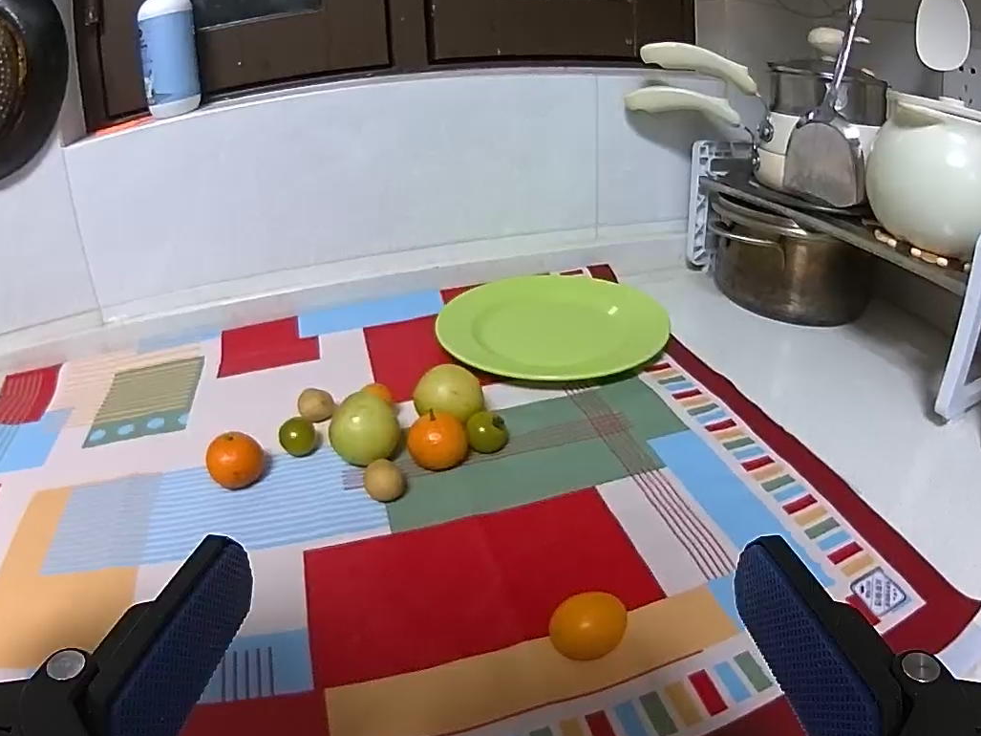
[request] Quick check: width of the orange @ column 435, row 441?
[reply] around 4.0 centimetres
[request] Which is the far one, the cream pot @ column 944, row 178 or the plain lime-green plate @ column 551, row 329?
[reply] the plain lime-green plate
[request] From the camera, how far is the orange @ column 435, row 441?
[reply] around 38.4 centimetres
